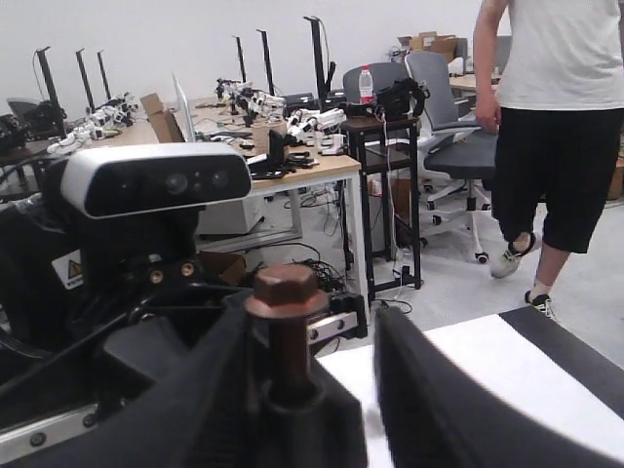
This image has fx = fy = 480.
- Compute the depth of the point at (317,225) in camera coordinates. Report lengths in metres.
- 3.06 m
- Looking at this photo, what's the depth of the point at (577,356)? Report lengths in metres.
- 0.71 m
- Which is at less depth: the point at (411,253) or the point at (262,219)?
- the point at (411,253)
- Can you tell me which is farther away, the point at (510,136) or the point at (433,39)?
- the point at (433,39)
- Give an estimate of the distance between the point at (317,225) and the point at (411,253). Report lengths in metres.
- 0.77 m
